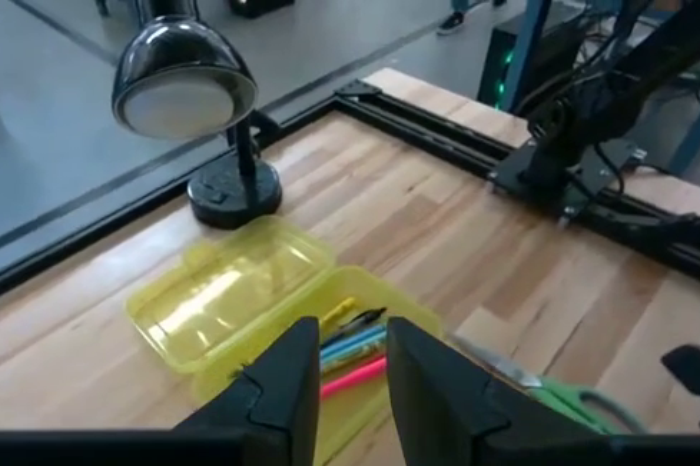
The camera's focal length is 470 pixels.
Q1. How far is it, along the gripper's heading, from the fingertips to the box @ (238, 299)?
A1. 0.39m ahead.

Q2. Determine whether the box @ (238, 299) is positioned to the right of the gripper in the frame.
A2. No.

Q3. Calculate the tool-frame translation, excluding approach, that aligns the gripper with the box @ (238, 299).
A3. It's 0.10m left and 0.17m down.

